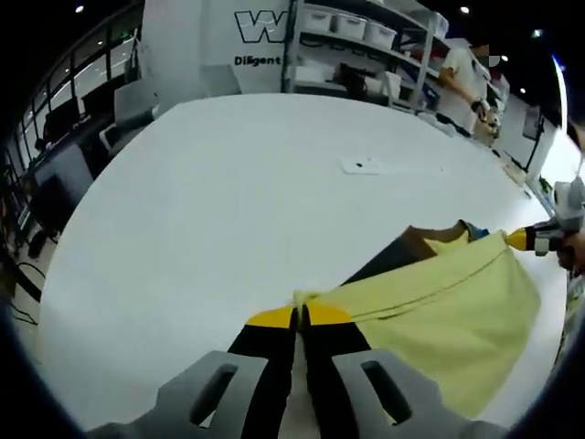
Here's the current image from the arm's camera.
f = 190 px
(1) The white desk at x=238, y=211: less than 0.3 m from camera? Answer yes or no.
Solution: Yes
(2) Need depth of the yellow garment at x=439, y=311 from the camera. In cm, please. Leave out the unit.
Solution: 11.1
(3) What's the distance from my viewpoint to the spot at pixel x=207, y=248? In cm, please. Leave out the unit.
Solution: 15.5
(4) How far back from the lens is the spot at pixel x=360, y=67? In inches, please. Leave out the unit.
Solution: 74.5
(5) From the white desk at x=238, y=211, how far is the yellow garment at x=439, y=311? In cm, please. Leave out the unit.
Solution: 20.5
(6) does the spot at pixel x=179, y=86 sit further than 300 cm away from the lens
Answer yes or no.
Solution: No
